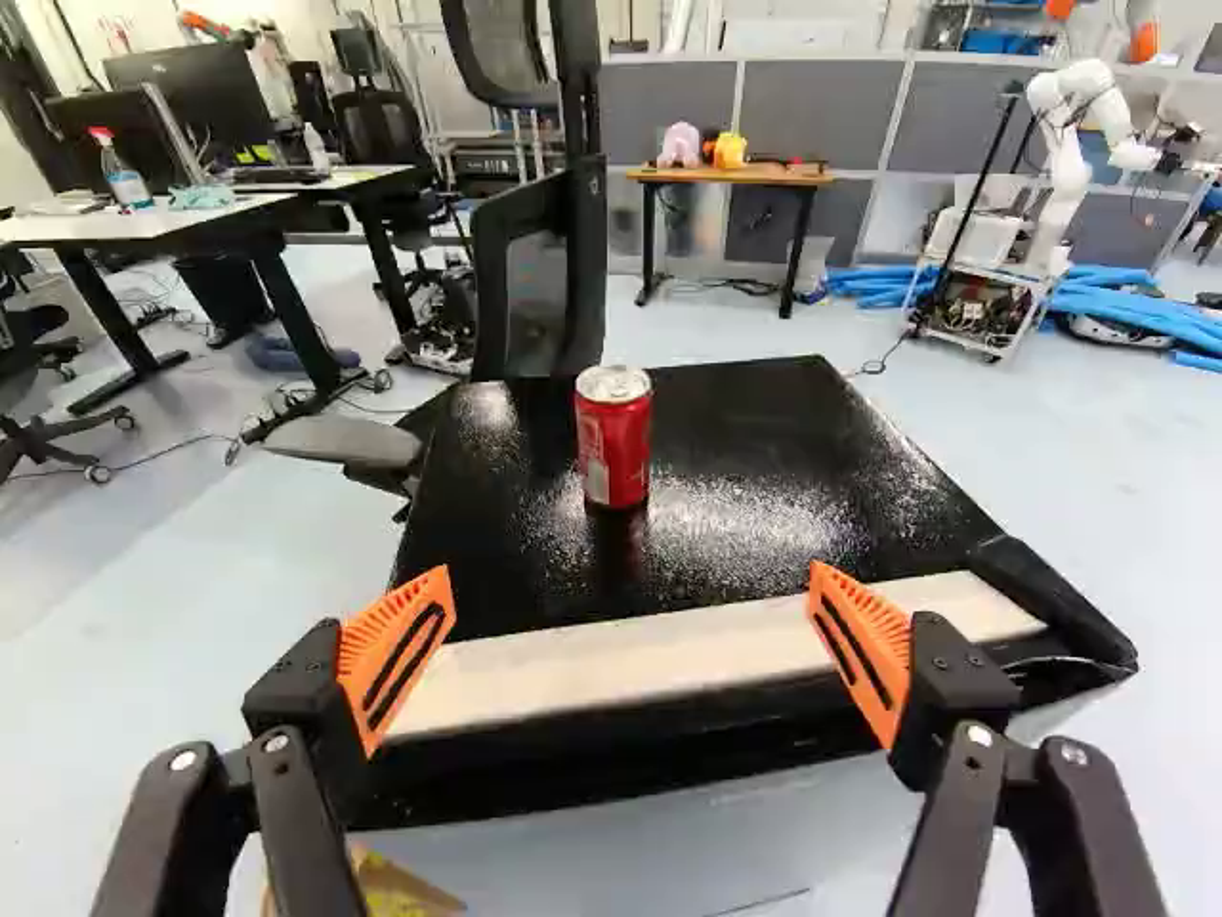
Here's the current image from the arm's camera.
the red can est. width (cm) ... 5.4
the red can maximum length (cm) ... 11.2
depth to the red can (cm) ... 33.4
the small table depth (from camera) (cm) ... 225.6
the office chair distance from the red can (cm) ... 42.6
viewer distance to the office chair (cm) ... 64.4
